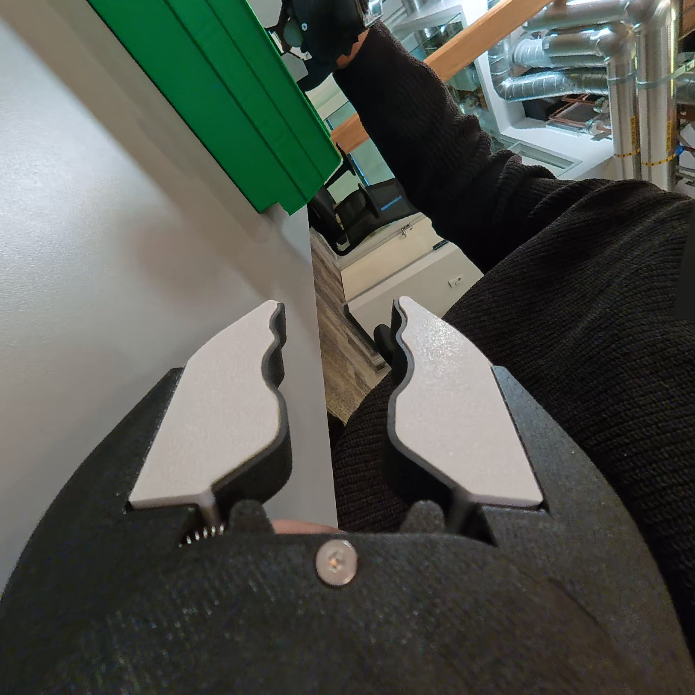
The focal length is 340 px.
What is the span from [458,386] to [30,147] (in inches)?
7.58

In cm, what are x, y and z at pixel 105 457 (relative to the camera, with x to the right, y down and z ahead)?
(-4.9, 2.2, 7.0)

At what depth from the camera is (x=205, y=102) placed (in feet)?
0.946

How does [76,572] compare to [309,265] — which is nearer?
[76,572]

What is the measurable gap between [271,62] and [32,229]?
0.246 meters

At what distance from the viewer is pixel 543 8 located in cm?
234.9

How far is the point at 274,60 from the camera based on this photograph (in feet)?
0.875

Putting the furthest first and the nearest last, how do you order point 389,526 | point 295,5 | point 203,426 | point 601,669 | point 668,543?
point 295,5 > point 389,526 > point 668,543 > point 203,426 > point 601,669

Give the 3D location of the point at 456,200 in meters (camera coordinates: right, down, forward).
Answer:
(0.137, -0.188, 0.429)

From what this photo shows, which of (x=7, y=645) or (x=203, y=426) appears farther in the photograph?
(x=203, y=426)

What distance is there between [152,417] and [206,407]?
12 mm

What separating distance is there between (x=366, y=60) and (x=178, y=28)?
21.5cm

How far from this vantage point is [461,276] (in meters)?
3.230

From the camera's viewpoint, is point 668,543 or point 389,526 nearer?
point 668,543

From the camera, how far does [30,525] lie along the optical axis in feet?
0.283

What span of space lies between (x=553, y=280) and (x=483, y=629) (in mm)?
345

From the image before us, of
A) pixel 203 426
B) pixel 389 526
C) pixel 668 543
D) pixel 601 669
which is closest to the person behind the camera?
pixel 601 669

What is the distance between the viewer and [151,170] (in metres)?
0.211

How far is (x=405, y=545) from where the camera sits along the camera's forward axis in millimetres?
53

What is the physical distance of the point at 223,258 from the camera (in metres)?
0.239

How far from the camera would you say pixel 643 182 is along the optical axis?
0.346 meters

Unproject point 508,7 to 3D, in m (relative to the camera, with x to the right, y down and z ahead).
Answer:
(1.062, -2.255, 2.157)

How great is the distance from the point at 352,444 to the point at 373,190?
2.310 m
